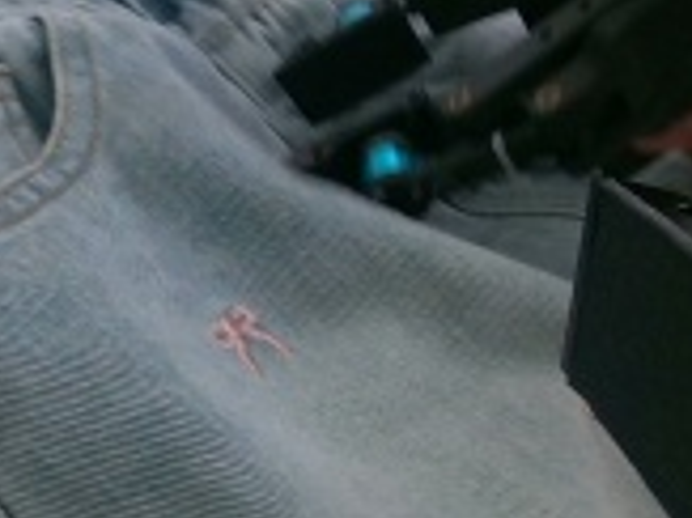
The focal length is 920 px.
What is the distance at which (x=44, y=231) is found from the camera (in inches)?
6.87

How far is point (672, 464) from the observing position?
3.72 inches

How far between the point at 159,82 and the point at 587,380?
13.5cm

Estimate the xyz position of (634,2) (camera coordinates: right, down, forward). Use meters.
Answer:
(0.059, -0.054, 0.203)

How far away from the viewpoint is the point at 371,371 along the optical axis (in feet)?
0.635

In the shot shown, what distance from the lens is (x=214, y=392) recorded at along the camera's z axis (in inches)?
6.49

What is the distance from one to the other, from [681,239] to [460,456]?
0.102 metres

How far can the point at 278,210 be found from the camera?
201 mm

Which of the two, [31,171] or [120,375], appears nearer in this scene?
[120,375]

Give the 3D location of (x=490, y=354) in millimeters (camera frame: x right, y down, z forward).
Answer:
(29, 20, 205)

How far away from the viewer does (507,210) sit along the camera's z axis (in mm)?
251

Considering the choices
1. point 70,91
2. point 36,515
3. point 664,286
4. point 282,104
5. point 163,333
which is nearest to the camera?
point 664,286

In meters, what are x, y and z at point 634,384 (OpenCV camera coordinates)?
(0.029, 0.013, 0.101)

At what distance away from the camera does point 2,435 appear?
0.477 feet

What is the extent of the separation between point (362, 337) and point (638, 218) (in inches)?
4.10

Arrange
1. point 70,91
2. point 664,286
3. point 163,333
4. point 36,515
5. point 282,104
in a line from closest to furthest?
point 664,286
point 36,515
point 163,333
point 70,91
point 282,104

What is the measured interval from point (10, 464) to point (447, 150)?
0.397 ft

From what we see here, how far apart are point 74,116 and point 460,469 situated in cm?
10.8

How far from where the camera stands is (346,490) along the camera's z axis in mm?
168

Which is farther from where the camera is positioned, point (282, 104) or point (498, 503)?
point (282, 104)

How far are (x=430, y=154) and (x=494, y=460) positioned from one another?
0.231 feet

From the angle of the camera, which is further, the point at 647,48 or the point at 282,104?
the point at 282,104

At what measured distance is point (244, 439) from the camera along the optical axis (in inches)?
6.18
